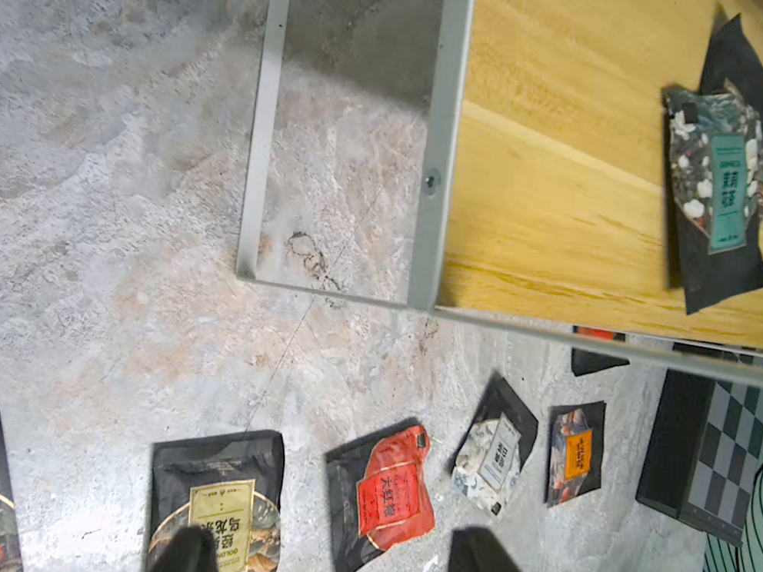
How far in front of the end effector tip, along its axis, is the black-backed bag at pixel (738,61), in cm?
Roughly 20.0 centimetres.
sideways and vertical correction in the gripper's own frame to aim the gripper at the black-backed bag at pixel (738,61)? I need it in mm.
Right 195 millimetres, up 56 millimetres.
